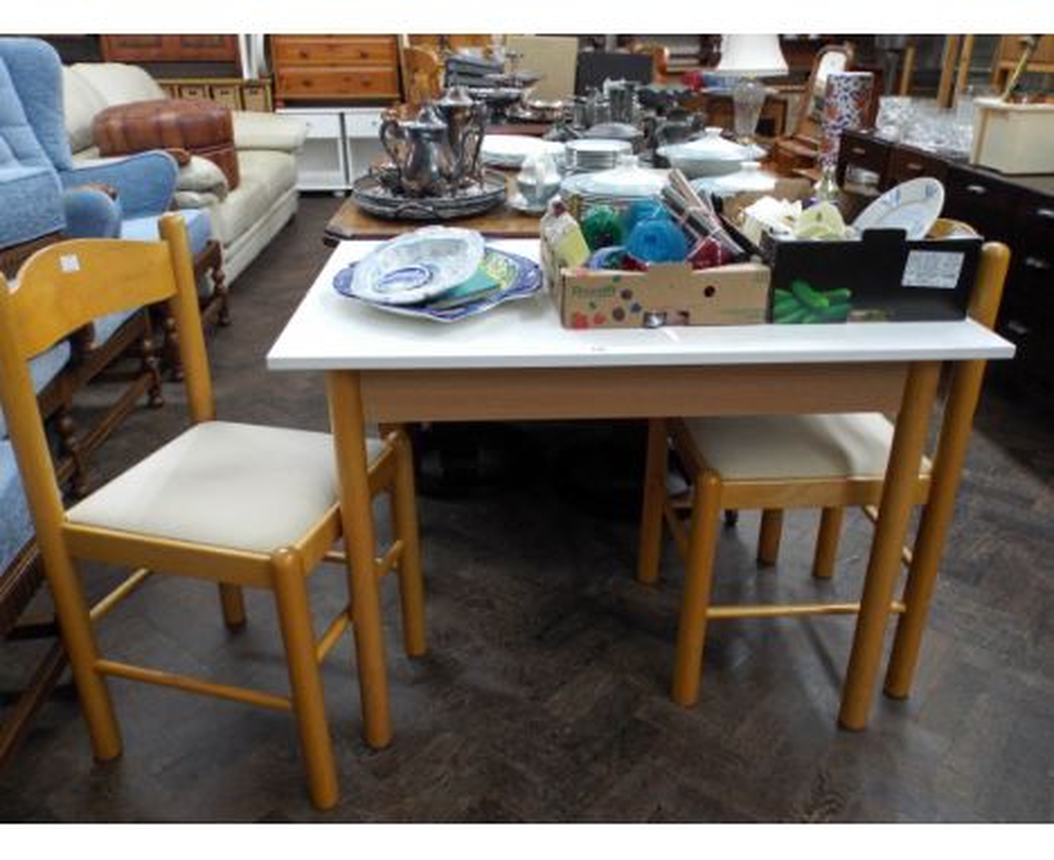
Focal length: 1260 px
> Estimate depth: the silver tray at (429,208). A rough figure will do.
I'd say 2.6 metres.
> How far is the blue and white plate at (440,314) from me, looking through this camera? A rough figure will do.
2.1 metres, roughly.
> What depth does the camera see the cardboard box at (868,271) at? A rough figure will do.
It's roughly 2.1 metres from the lens.
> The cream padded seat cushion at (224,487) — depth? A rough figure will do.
Around 2.2 metres.
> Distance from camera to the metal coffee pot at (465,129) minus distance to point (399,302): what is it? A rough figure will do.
By about 0.7 metres.
